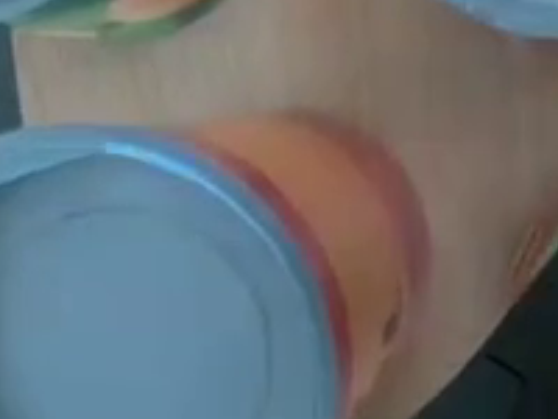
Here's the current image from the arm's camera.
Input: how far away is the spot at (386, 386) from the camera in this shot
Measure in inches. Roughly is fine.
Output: Approx. 8 inches
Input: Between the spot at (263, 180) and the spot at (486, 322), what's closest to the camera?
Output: The spot at (263, 180)
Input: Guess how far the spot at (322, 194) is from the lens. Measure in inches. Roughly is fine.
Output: Approx. 5 inches
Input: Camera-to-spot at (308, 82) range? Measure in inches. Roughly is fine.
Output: Approx. 8 inches
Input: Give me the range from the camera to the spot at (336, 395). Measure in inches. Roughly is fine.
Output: Approx. 5 inches
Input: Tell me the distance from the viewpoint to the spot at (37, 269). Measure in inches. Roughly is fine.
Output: Approx. 5 inches
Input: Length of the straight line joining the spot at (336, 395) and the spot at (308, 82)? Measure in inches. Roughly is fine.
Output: Approx. 4 inches
